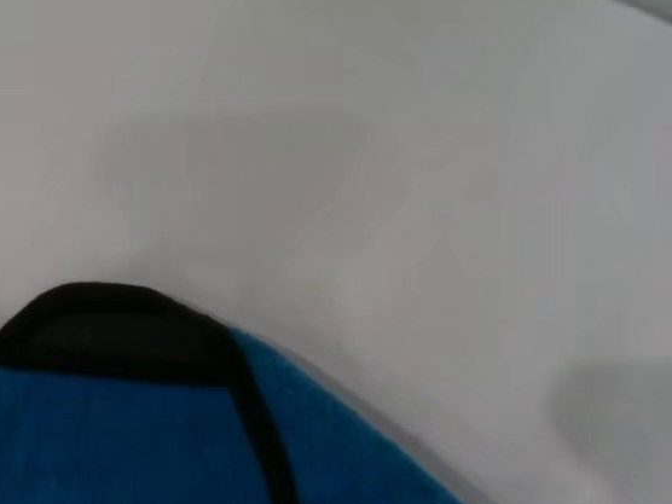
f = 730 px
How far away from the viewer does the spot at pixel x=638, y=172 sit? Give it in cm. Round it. 26cm
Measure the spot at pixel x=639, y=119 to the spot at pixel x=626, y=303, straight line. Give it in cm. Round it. 8cm
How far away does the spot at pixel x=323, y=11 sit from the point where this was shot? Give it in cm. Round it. 30cm
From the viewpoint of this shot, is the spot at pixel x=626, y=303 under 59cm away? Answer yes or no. Yes
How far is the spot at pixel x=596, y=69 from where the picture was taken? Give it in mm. 282mm
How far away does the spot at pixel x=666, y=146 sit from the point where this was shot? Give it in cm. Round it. 27cm
